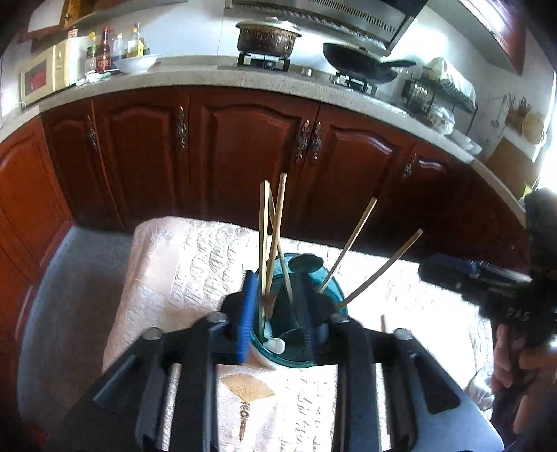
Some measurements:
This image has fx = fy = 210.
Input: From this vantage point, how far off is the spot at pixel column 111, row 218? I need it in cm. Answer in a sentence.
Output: From the lens, the spot at pixel column 111, row 218 is about 84.0 cm away.
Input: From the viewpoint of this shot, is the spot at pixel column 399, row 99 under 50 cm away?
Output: no
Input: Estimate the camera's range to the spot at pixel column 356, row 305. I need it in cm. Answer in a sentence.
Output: The camera is separated from the spot at pixel column 356, row 305 by 35.1 cm.
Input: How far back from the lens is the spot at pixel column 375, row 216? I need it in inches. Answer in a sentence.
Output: The spot at pixel column 375, row 216 sits 35.2 in from the camera.
